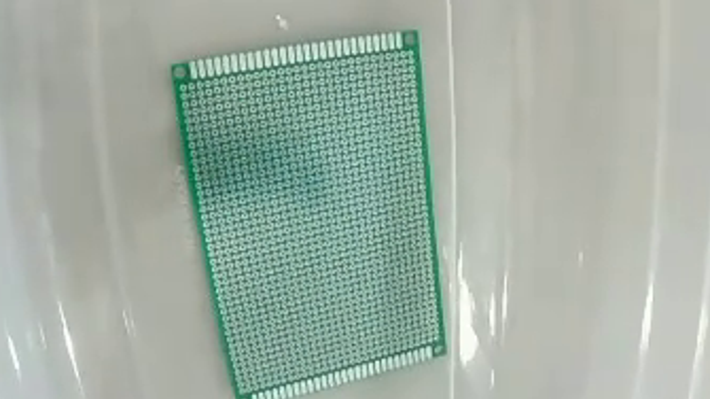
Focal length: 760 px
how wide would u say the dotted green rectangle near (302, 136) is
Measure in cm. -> Approximately 7.9 cm.
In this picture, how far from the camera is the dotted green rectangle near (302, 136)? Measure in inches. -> Approximately 9.3 in.
